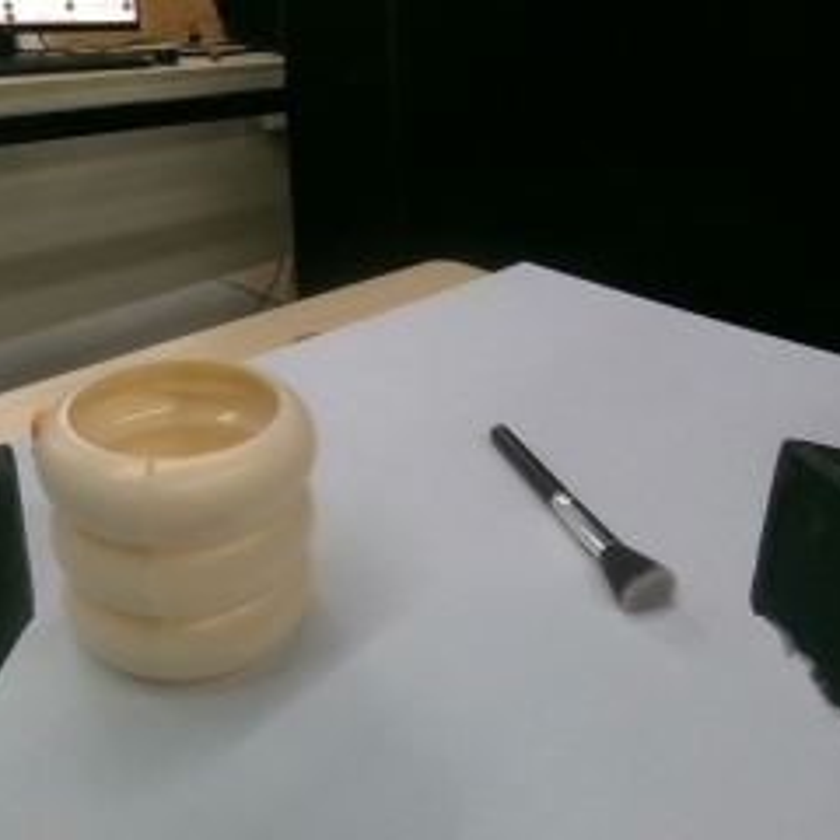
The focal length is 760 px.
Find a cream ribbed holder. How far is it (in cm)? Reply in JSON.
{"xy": [138, 502], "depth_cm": 24.7}
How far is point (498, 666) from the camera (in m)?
0.30
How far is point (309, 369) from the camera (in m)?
0.53
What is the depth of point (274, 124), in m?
1.86
